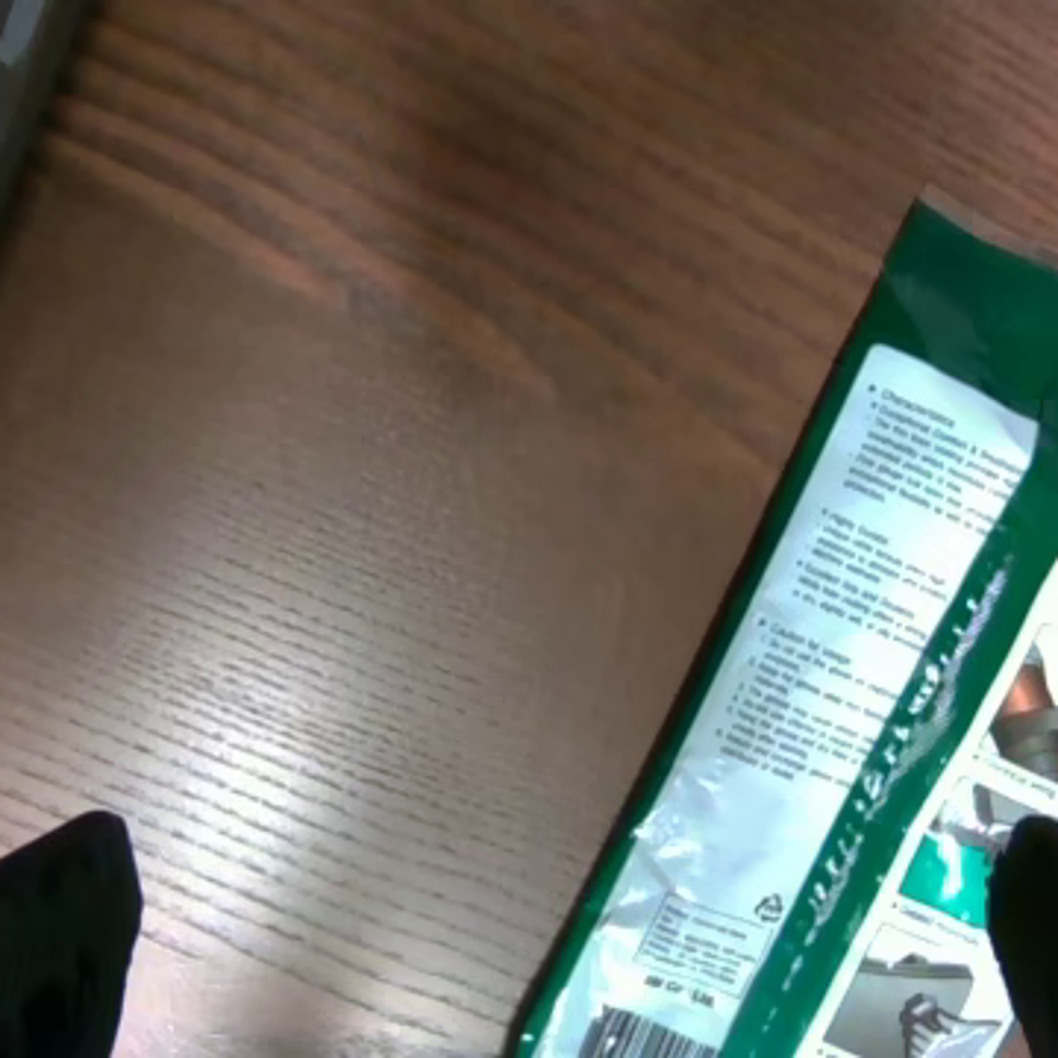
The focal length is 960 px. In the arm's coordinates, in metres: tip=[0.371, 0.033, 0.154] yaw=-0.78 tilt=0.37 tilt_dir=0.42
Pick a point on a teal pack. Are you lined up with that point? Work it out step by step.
Teal pack: at (1050, 468)
Spot straight below the gripper: (469, 592)
Gap right in the image: about 0.154 m
Gap up in the image: about 0.034 m
Image right, in the arm's axes = (cos(yaw), sin(yaw)) = (cos(-0.78), sin(-0.78)) = (0.711, -0.703)
Image up, in the arm's axes = (-sin(yaw), cos(yaw)) = (0.703, 0.711)
Move = gap right * image right + gap up * image up = 0.154 * (0.711, -0.703) + 0.034 * (0.703, 0.711) = (0.133, -0.084) m
New position = tip + move = (0.371, 0.033) + (0.133, -0.084) = (0.504, -0.051) m
Length of the move = sqrt(0.133^2 + (-0.084)^2) = 0.157 m
Lined up (within 0.02 m)? 0.157 >= 0.02, so no
